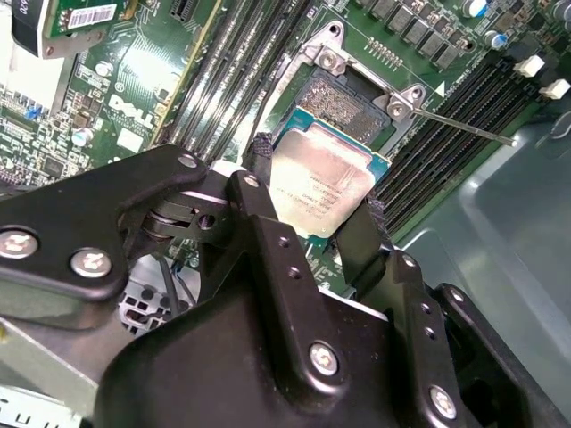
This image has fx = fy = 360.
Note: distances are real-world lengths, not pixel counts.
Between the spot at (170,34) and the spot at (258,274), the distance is 15 centimetres.
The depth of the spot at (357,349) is 8 centimetres.
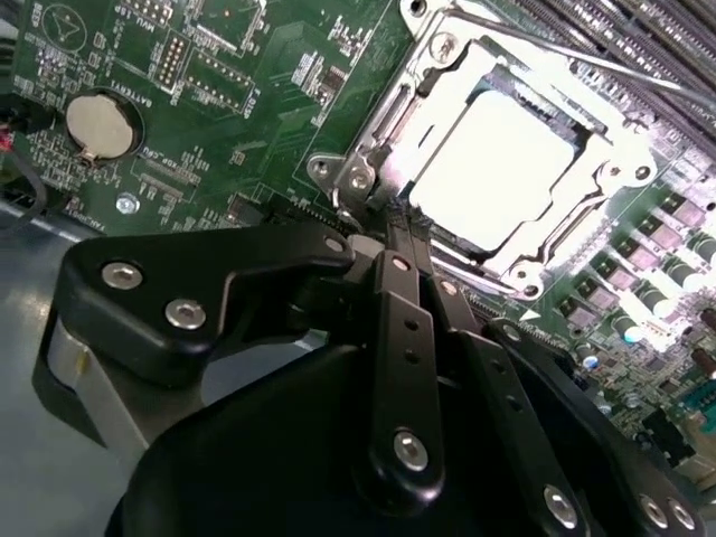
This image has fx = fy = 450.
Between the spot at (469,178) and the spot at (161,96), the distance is 10 centimetres.
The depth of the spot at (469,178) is 14 centimetres.
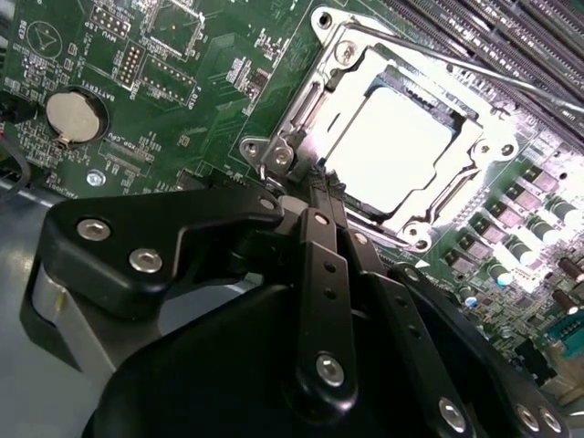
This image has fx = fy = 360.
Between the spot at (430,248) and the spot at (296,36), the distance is 12 centimetres.
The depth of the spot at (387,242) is 17 centimetres.
